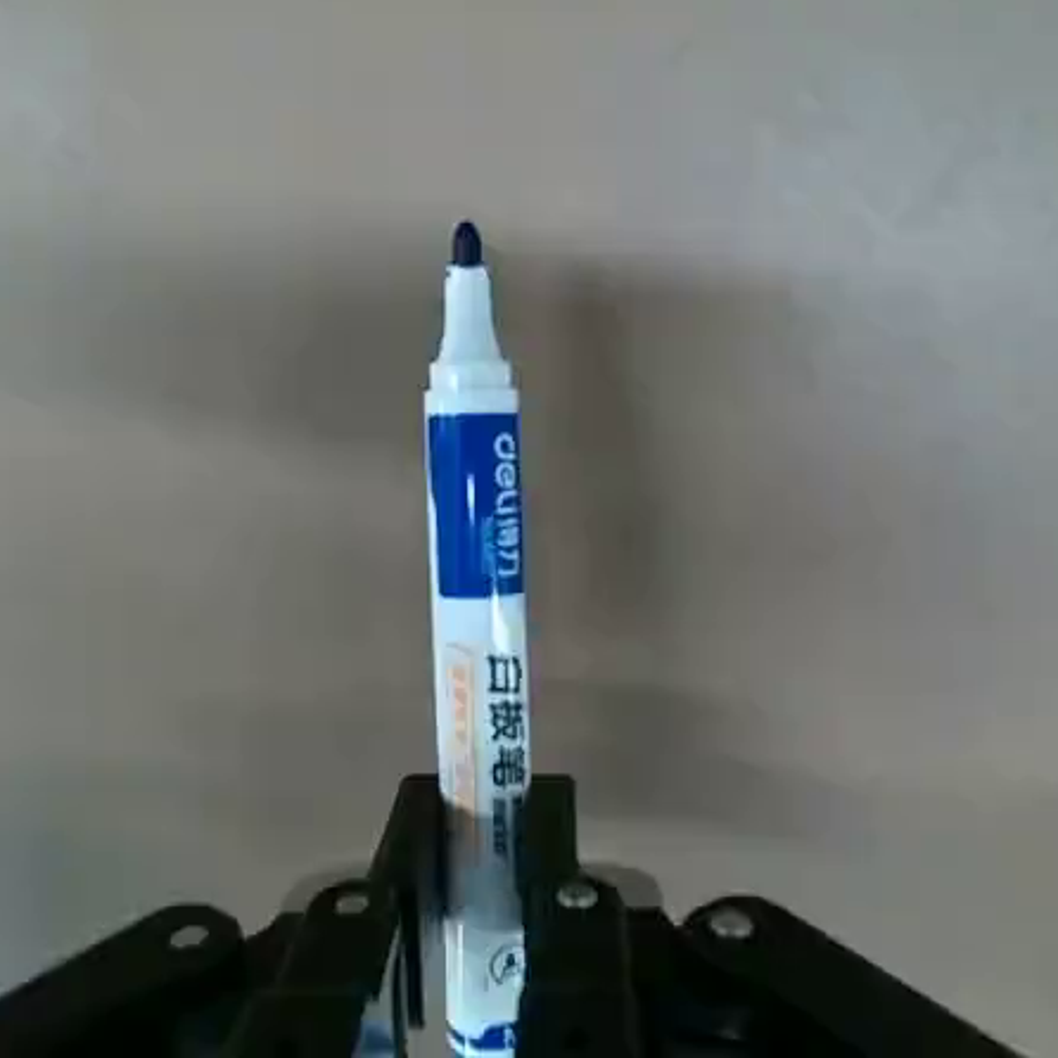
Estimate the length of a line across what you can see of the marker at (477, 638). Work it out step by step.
Physical size ≈ 1.4 cm
Edges: (432, 640), (525, 637)
Size in the image = √((525 − 432)² + (640 − 637)²) = 93 px
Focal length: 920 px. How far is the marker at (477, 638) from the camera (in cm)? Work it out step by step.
Distance from the camera = focal length × physical size / size in the image = 920 × 1.4 / 93 = 13.8 cm
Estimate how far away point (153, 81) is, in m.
0.167
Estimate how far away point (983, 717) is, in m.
0.167
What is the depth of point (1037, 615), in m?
0.162
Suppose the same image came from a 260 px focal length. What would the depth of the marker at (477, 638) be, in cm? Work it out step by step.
Distance from the camera = focal length × physical size / size in the image = 260 × 1.4 / 93 = 3.9 cm
